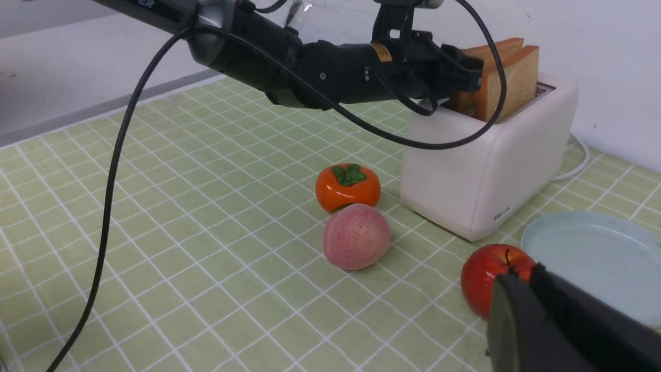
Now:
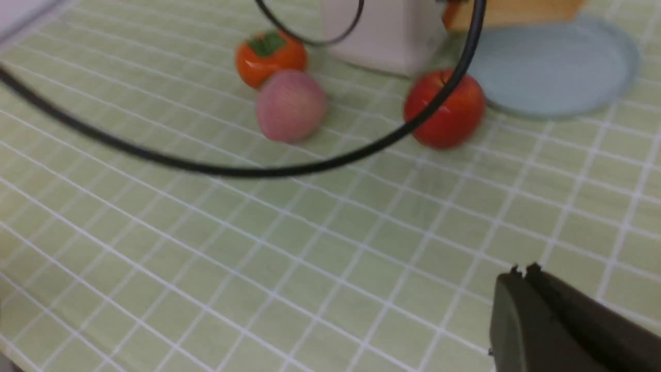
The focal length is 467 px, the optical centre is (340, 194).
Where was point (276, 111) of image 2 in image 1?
[344, 240]
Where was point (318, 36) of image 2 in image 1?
[394, 181]
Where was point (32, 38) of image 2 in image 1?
[144, 110]
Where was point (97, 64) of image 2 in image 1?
[193, 149]
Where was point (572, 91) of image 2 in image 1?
[628, 302]
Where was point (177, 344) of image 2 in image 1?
out of view
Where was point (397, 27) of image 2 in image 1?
[473, 197]
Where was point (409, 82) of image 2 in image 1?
[470, 246]
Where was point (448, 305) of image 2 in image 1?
out of view
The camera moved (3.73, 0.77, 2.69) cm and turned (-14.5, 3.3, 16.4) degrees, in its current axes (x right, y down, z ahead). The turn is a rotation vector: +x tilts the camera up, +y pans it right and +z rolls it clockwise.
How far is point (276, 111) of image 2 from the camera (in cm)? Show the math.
Same point in image 1: (344, 240)
Lens distortion: small
With the camera's turn undone = (344, 240) rotated by (14.5, -3.3, -16.4) degrees = (313, 124)
Parallax in x = 313 − 276 = 37 px
Pixels from centre = 313 − 340 = -27 px
Depth = (focal length × move right − pixels from centre × move ahead) ÷ parallax = (467 × 3.73 − (-27) × 2.69) ÷ 37 = (1741.91 − (-72.63)) ÷ 37 = 1814.54 ÷ 37 = 49.0 cm
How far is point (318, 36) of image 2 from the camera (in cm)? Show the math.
Same point in image 1: (394, 181)
Lens distortion: small
With the camera's turn undone = (394, 181) rotated by (14.5, -3.3, -16.4) degrees = (345, 50)
Parallax in x = 345 − 318 = 27 px
Pixels from centre = 345 − 340 = 5 px
Depth = (focal length × move right − pixels from centre × move ahead) ÷ parallax = (467 × 3.73 − 5 × 2.69) ÷ 27 = (1741.91 − 13.45) ÷ 27 = 1728.46 ÷ 27 = 64.0 cm
